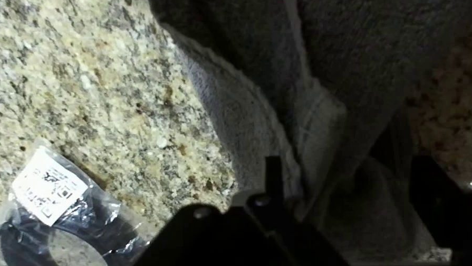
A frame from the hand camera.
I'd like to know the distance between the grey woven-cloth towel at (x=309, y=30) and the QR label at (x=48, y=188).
Roughly 27.8 centimeters.

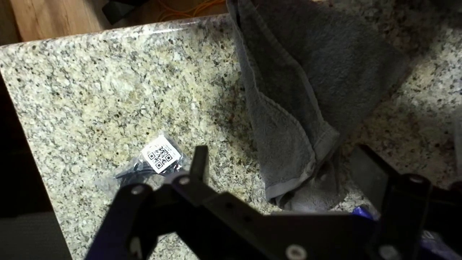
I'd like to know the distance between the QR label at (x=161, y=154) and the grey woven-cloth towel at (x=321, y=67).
Roughly 29.8 centimeters.

